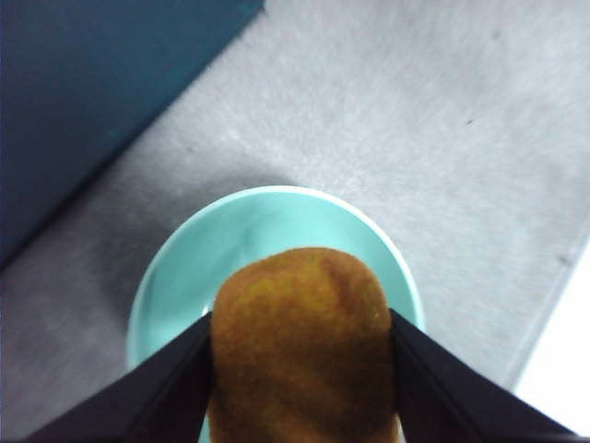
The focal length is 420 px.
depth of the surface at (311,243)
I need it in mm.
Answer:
217 millimeters.
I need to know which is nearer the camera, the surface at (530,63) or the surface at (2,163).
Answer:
The surface at (2,163).
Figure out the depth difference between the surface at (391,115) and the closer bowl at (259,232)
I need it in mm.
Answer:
53 millimeters.
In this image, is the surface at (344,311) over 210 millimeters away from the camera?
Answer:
No.
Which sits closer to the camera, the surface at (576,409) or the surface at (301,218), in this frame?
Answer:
The surface at (301,218).
